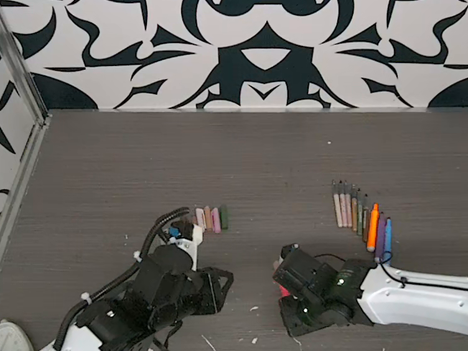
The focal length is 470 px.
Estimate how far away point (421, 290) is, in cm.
55.3
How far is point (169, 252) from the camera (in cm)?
64.1
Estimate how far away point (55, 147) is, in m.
1.204
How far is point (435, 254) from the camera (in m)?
0.975
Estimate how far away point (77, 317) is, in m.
0.590
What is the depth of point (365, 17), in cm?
107.8
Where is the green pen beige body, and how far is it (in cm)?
(336, 188), 107.9 cm
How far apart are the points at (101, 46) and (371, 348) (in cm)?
88.1
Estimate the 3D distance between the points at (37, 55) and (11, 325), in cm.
63.6
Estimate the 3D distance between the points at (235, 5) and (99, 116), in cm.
49.2
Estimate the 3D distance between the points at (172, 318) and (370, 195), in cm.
57.5
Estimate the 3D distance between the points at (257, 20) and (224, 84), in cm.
20.8
